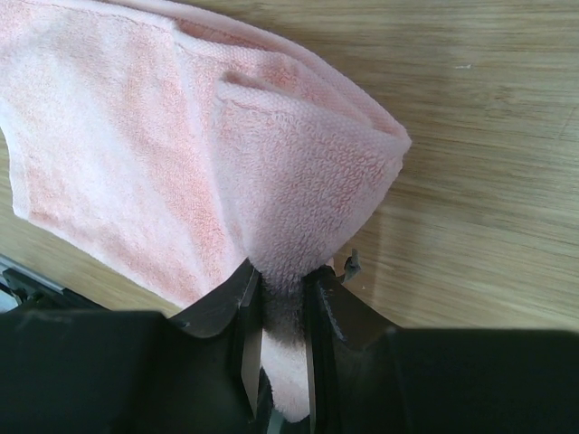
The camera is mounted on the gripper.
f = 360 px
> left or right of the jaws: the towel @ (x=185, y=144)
Left.
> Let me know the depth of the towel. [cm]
About 19.3 cm.
